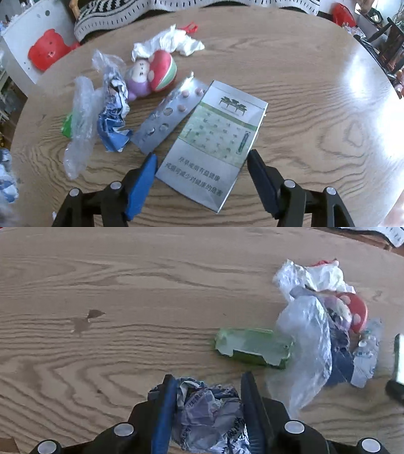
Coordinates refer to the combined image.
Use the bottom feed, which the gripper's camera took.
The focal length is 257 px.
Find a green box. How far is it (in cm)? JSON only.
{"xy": [253, 346], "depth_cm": 24.4}
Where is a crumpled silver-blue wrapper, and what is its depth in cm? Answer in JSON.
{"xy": [213, 425], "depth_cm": 10.5}
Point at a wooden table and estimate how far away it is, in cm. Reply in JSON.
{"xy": [59, 318], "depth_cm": 26.3}
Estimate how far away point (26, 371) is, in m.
0.213
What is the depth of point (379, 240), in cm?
97.2
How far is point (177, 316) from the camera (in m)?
0.290
